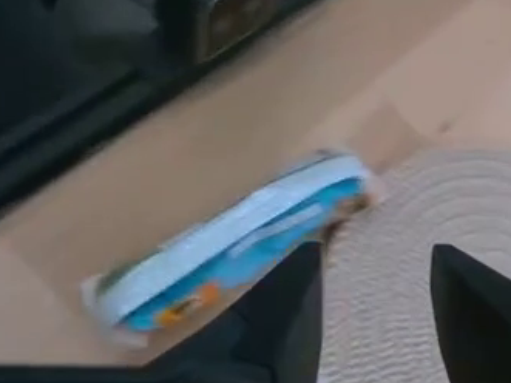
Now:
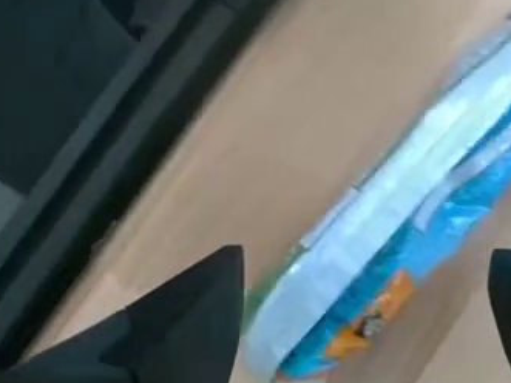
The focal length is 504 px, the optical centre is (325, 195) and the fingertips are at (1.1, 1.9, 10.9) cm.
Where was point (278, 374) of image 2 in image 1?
[119, 323]
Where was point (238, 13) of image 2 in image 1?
[156, 90]
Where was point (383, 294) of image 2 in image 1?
[198, 292]
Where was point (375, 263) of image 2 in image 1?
[199, 270]
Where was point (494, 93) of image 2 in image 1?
[296, 190]
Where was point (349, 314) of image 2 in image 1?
[176, 297]
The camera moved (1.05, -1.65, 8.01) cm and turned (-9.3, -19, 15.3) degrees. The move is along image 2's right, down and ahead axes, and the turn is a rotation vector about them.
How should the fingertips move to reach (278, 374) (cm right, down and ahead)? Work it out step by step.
Same point in image 1: (119, 323)
Lens distortion: small
With the camera's turn undone = (119, 323) rotated by (9.3, 19, -15.3) degrees = (324, 257)
Parallax in y = 257 - 374 = -117 px
Pixels from centre = 257 - 195 = 62 px
Depth = (focal length * move down - pixels from centre * move ahead) / parallax = (504 * (-1.65) - 62 * 8.01) / (-117) = (-831.6 - 496.62) / (-117) = -1328.22 / (-117) = 11.4 cm
Right of the camera = (x - centre x) * depth / focal length = (278 - 325) * 11.4 / 504 = -1.1 cm
Down from the camera = (y - centre y) * depth / focal length = (374 - 195) * 11.4 / 504 = 4.0 cm
From the fingertips = (right, down, depth) - fingertips = (-1.1, 4.0, 11.4) - (1.1, 1.9, 10.9) = (-2.2, 2.1, 0.5) cm
Between the fingers? no
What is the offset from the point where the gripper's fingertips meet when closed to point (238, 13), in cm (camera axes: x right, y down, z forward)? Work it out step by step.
Same point in image 1: (156, 90)
Lens distortion: small
With the camera's turn undone = (156, 90) rotated by (9.3, 19, -15.3) degrees = (293, 37)
Parallax in x = 293 - 238 = 55 px
Pixels from centre = 293 - 325 = -32 px
Depth = (focal length * move right - pixels from centre * move ahead) / parallax = (504 * 1.05 - (-32) * 8.01) / 55 = (529.2 - (-256.32)) / 55 = 785.52 / 55 = 14.3 cm
Right of the camera = (x - centre x) * depth / focal length = (238 - 325) * 14.3 / 504 = -2.5 cm
Down from the camera = (y - centre y) * depth / focal length = (13 - 195) * 14.3 / 504 = -5.2 cm
From the fingertips = (right, down, depth) - fingertips = (-2.5, -5.2, 14.3) - (1.1, 1.9, 10.9) = (-3.6, -7.1, 3.4) cm
Between the fingers? no
